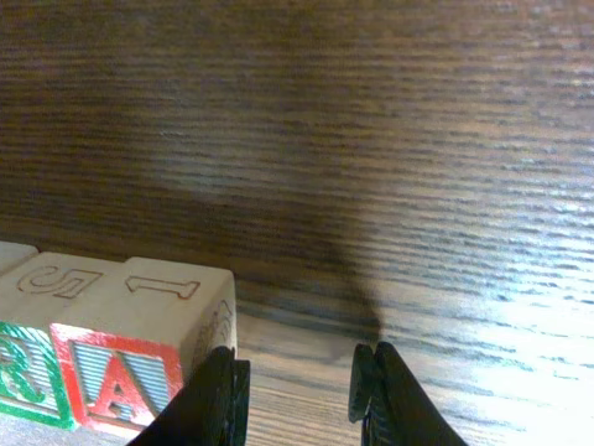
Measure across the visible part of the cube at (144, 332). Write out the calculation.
Real size ≈ 4.3 cm
Opposite edges: (71, 401), (213, 269)
Apparent size = √((213 − 71)² + (401 − 269)²) = 194 px
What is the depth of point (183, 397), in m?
0.066
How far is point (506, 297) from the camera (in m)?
0.087
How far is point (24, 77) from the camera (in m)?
0.097
